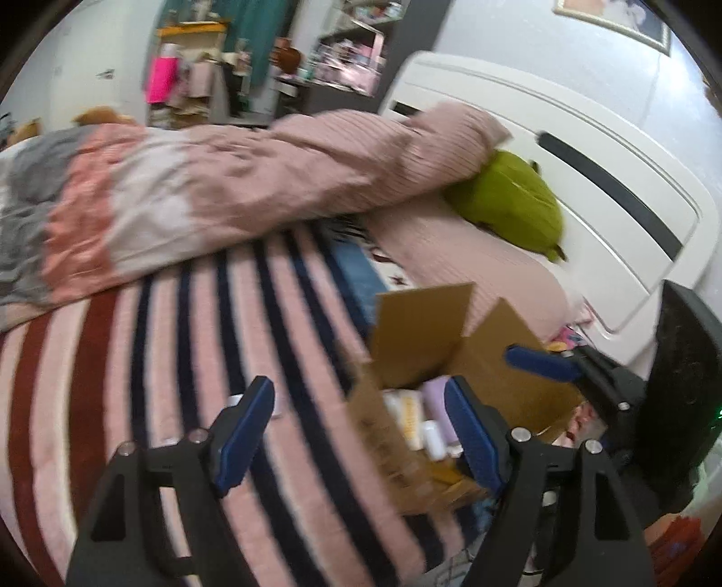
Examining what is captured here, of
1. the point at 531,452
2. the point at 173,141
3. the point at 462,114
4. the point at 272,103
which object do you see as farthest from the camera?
the point at 272,103

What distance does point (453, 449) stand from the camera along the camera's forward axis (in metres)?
0.305

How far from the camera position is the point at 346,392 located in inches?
13.58

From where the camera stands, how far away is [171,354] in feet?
0.985

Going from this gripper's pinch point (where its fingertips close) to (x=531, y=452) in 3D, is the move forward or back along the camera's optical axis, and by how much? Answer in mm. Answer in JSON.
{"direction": "back", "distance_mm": 66}

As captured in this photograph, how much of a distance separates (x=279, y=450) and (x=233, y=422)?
0.742ft

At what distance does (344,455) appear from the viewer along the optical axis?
0.284 m

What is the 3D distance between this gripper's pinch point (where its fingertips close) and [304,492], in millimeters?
205

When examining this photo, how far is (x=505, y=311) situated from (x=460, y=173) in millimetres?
412

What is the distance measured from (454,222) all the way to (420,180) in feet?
0.503

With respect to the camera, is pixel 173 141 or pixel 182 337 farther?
pixel 173 141

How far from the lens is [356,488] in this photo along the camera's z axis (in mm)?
258

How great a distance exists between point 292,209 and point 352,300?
18.7 centimetres

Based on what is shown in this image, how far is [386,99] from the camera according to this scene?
115.3 cm

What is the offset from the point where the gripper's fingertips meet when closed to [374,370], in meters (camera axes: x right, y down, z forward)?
(0.015, 0.031, 0.144)

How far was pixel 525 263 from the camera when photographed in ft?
1.737

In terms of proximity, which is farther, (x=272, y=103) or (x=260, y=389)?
(x=272, y=103)

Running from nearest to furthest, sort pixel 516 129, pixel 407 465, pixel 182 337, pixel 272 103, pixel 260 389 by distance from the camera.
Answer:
pixel 260 389 < pixel 407 465 < pixel 182 337 < pixel 516 129 < pixel 272 103

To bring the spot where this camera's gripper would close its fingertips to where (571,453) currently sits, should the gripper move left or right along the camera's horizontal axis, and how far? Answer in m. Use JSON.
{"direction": "right", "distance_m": 0.070}

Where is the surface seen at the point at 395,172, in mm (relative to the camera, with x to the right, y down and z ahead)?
(74, -271, 516)

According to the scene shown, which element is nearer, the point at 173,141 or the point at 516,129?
the point at 173,141

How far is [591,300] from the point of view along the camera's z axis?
535 mm

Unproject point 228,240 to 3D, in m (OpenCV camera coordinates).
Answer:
(-0.223, -0.110, 0.425)

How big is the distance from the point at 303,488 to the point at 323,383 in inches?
5.48

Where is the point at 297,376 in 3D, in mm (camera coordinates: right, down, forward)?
(-80, 90, 341)

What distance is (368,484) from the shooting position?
0.264 metres

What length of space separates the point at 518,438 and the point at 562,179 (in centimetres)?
81.6
